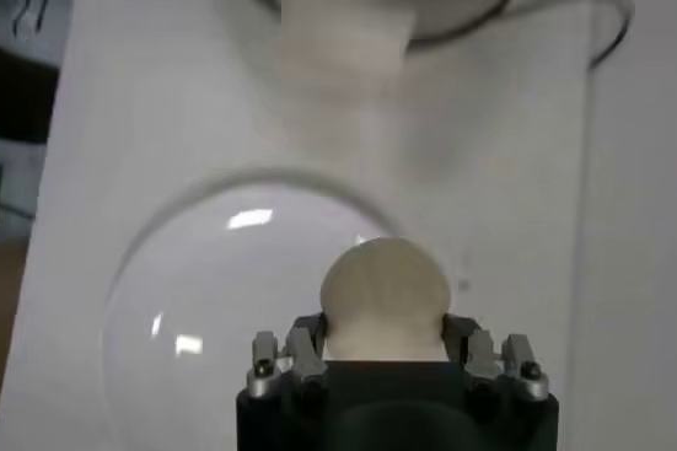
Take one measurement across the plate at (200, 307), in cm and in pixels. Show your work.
Real size ≈ 27.8 cm
Opposite edges: (129, 431), (299, 187)
Size in pixels = sqrt((299 - 129)^2 + (431 - 187)^2) = 297 px
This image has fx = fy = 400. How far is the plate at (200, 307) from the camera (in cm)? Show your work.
Depth = focal length * real size / size in pixels = 400 * 27.8 / 297 = 37.4 cm
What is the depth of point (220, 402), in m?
0.400
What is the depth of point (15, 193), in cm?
81.4
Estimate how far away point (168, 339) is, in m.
0.389
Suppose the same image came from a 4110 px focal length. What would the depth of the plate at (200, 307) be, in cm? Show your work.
Depth = focal length * real size / size in pixels = 4110 * 27.8 / 297 = 384.7 cm
